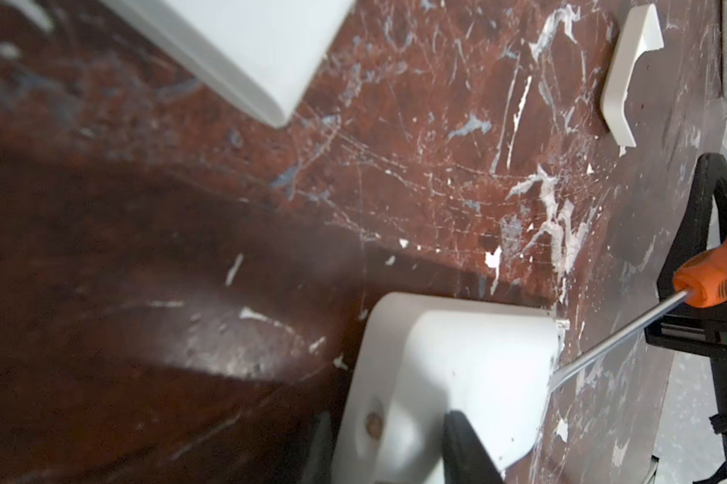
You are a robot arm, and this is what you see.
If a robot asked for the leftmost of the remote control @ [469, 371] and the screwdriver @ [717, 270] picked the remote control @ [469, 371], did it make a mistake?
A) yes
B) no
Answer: B)
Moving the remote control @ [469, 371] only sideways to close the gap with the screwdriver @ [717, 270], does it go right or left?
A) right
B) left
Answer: A)
